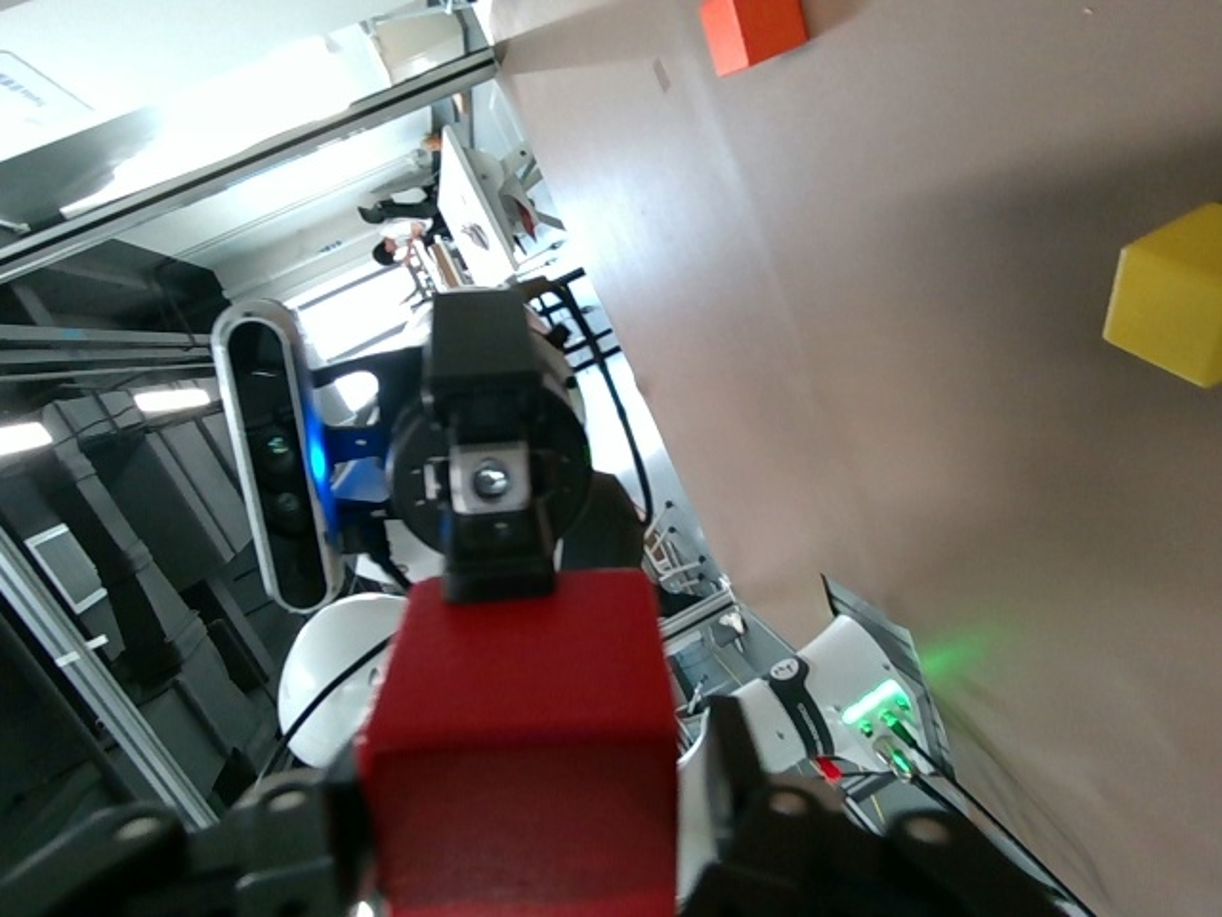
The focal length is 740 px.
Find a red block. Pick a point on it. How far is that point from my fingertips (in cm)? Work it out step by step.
Where the fingertips would meet: pixel (567, 730), depth ≈ 16.4 cm
Red block: pixel (516, 746), depth ≈ 12.2 cm
Forward = object depth − fingertip depth = 12.2 − 16.4 = -4.2 cm
Right of the fingertips ≈ -0.6 cm
Down from the fingertips ≈ -1.3 cm
Total distance = √(forward² + right² + down²) = √((-4.2)² + (-0.6)² + (-1.3)²) = 4.4 cm
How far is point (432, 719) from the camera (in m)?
0.126
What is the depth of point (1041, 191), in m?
0.385
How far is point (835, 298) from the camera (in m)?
0.625
